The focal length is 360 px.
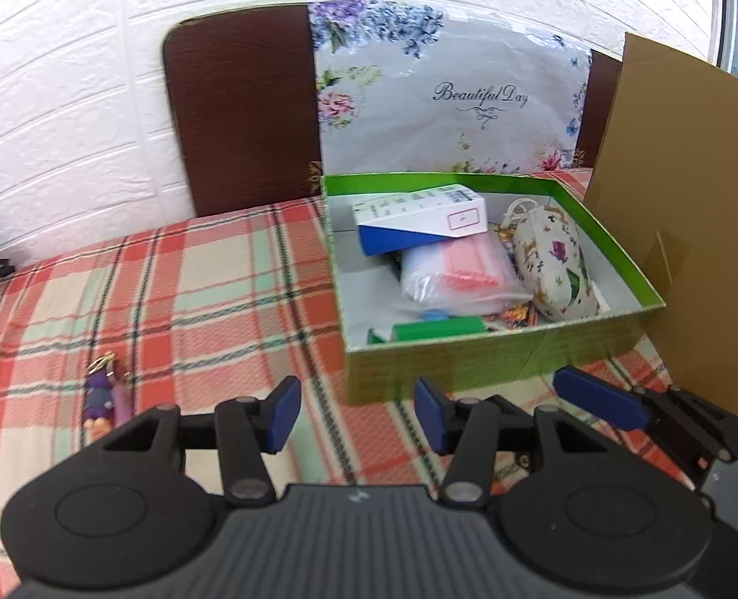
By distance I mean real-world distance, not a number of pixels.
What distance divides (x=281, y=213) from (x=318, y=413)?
260mm

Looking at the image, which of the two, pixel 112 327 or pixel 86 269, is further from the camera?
pixel 86 269

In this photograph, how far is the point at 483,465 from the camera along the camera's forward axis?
0.221ft

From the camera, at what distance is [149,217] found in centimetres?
40.4

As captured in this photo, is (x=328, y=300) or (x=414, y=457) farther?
(x=328, y=300)

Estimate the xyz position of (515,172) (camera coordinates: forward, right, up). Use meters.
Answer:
(0.540, 0.244, 0.209)

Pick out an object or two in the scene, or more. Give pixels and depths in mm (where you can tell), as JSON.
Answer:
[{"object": "white patterned pouch", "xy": [555, 264], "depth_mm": 261}, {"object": "white brick-pattern wall", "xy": [64, 123]}, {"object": "small purple doll keychain", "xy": [104, 400], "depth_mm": 208}, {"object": "brown cardboard sheet", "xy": [677, 220]}, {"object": "blue-and-white carton", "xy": [419, 220], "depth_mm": 298}, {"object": "dark brown board", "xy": [239, 118], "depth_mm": 355}]

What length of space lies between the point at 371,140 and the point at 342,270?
19.8 cm

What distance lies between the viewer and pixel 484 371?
0.771 feet

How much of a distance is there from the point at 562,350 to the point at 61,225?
58.3 cm

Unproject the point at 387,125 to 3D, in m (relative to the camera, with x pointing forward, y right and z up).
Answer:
(0.420, 0.025, 0.219)

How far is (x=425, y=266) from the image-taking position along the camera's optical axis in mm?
278

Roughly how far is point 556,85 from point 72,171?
70.4 centimetres

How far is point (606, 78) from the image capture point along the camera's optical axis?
18.16 inches

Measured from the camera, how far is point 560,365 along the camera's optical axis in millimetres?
257

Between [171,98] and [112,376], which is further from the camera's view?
[171,98]

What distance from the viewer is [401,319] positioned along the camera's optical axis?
0.972 ft

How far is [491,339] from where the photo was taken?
0.21m
